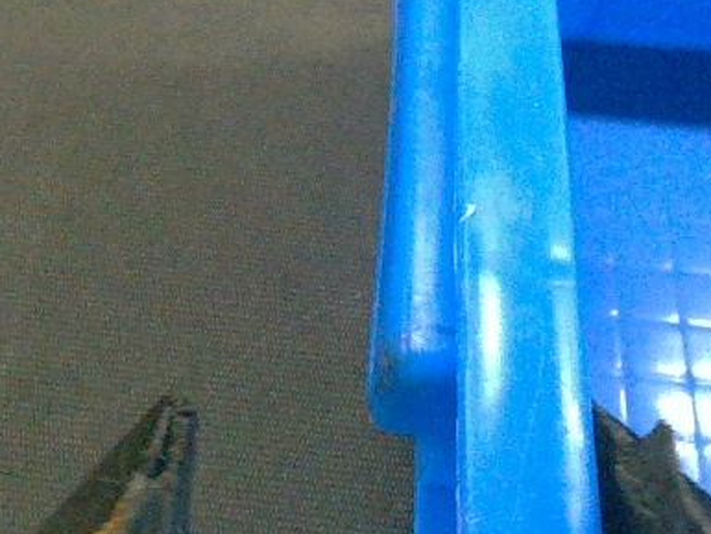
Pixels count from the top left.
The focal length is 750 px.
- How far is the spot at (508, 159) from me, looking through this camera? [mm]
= 95
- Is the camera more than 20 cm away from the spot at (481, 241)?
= No.
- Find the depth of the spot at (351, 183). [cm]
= 29.4
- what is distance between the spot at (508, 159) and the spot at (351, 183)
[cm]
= 20.1
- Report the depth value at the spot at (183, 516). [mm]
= 92
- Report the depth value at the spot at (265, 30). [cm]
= 33.1
